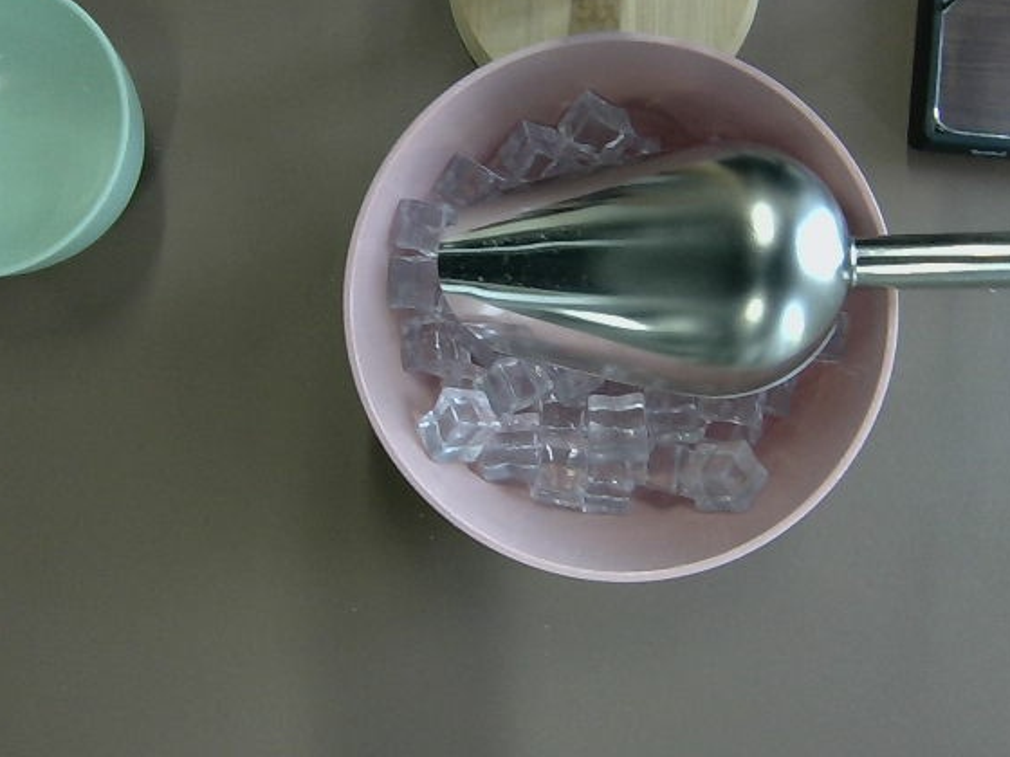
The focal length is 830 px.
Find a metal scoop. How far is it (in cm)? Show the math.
Location: (695, 271)
Edge pixels: (758, 150), (758, 388)
Apparent size = 388 - 150 = 238 px
True size ≈ 8.4 cm
Distance from the camera = focal length × true size / apparent size = 830 × 8.4 / 238 = 29.3 cm
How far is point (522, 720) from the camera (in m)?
0.384
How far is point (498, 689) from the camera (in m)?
0.386
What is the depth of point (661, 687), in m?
0.383
